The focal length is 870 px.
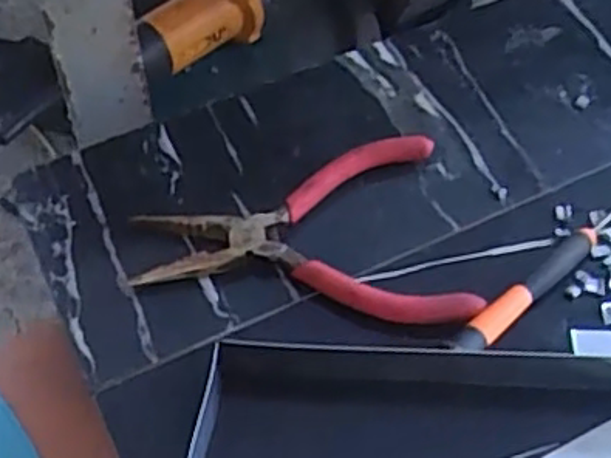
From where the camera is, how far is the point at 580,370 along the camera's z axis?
1.126 feet

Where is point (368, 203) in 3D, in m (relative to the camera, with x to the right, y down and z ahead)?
(0.030, -0.012, 0.412)

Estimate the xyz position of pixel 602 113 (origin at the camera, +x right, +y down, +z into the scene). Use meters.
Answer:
(0.154, -0.060, 0.450)

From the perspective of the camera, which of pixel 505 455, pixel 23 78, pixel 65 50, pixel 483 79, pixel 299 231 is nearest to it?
pixel 505 455

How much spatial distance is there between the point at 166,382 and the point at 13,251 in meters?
0.83

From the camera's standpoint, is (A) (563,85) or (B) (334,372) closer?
(B) (334,372)

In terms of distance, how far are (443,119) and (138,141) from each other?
15.4cm

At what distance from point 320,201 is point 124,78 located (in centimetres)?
19.8

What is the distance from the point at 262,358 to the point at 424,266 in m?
0.09

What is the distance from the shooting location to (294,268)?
38.0 cm

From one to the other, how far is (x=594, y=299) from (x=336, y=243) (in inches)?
4.58

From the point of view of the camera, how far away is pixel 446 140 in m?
0.44

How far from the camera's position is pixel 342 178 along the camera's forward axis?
0.41 m

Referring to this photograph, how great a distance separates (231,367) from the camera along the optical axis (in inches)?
13.69

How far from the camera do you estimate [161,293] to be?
1.254 feet

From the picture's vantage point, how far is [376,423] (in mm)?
360

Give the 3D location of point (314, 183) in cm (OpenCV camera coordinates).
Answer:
(0.4, -2.1, 40.3)

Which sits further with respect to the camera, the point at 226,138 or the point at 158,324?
the point at 226,138

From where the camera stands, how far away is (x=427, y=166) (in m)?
0.42

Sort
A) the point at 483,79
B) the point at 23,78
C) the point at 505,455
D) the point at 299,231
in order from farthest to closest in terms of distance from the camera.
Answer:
the point at 23,78 > the point at 483,79 > the point at 299,231 > the point at 505,455

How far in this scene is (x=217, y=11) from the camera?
80.4 centimetres
